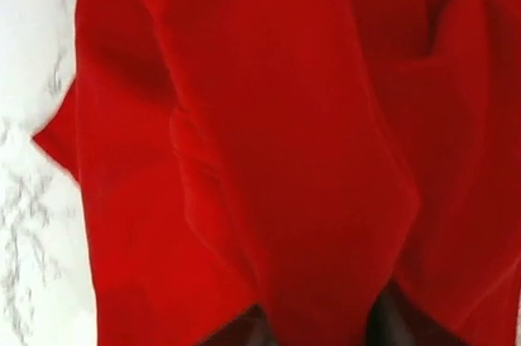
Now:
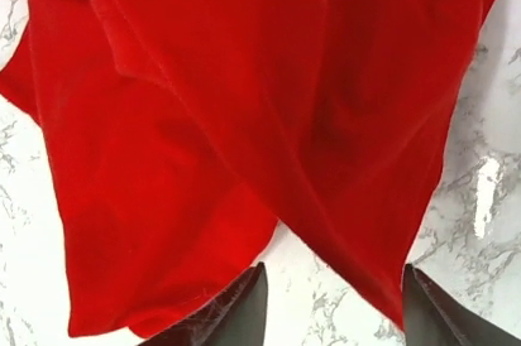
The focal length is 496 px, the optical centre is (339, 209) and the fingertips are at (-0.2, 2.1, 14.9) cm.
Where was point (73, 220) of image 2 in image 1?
[107, 296]
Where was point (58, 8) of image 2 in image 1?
[108, 82]
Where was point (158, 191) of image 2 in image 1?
[200, 289]
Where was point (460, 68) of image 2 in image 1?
out of view
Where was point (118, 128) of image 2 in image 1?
[164, 219]
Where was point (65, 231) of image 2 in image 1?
[97, 305]
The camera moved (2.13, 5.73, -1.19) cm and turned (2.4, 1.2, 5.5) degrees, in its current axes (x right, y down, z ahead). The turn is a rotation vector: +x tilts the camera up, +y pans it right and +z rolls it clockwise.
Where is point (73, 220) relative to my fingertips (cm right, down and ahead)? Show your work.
Same point in image 1: (107, 296)
Lens distortion: small
With the camera's turn undone = (107, 296) rotated by (-2.4, -1.2, -5.5) degrees = (103, 341)
Shift in y = 341 - 220 = 121 px
Pixels from centre = 341 - 209 = 132 px
Depth = (focal length * move down - pixels from centre * move ahead) / shift = (496 * 5.73 - 132 * (-1.19)) / 121 = (2842.08 - (-157.08)) / 121 = 2999.16 / 121 = 24.8 cm
Right of the camera = (x - centre x) * depth / focal length = (73 - 339) * 24.8 / 496 = -13.3 cm
Down from the camera = (y - centre y) * depth / focal length = (220 - 209) * 24.8 / 496 = 0.6 cm
Offset = (right, down, depth) - fingertips = (-13.3, 0.6, 24.8) - (-0.2, 2.1, 14.9) = (-13.1, -1.5, 9.9) cm
Between the fingers? no
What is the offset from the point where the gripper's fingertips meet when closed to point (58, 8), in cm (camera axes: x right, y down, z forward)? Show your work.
Same point in image 1: (108, 82)
Lens distortion: small
With the camera's turn undone = (108, 82) rotated by (-2.4, -1.2, -5.5) degrees = (87, 126)
Shift in y = 126 - 8 = 118 px
Pixels from centre = 126 - 209 = -83 px
Depth = (focal length * move down - pixels from centre * move ahead) / shift = (496 * 5.73 - (-83) * (-1.19)) / 118 = (2842.08 - 98.77) / 118 = 2743.31 / 118 = 23.2 cm
Right of the camera ≈ -13.3 cm
Down from the camera ≈ -9.6 cm
Offset = (right, down, depth) - fingertips = (-13.3, -9.6, 23.2) - (-0.2, 2.1, 14.9) = (-13.1, -11.7, 8.3) cm
Between the fingers? no
